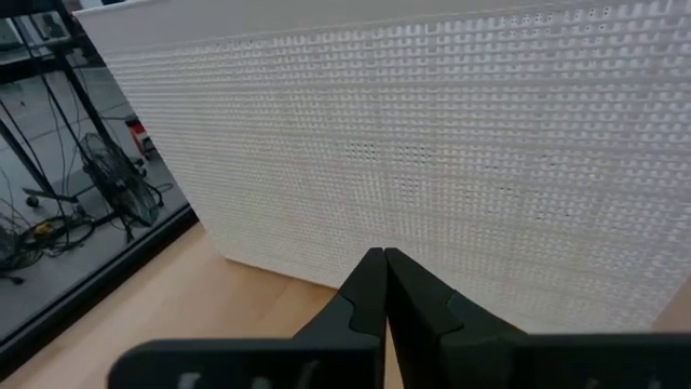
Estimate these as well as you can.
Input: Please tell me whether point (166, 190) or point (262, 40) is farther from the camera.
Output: Point (166, 190)
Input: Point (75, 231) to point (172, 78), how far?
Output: 100.6 inches
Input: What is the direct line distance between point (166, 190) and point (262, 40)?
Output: 101.0 inches
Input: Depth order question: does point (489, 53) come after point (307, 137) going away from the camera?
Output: No
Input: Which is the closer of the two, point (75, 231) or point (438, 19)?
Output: Point (438, 19)
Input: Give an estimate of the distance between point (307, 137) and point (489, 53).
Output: 4.0 inches
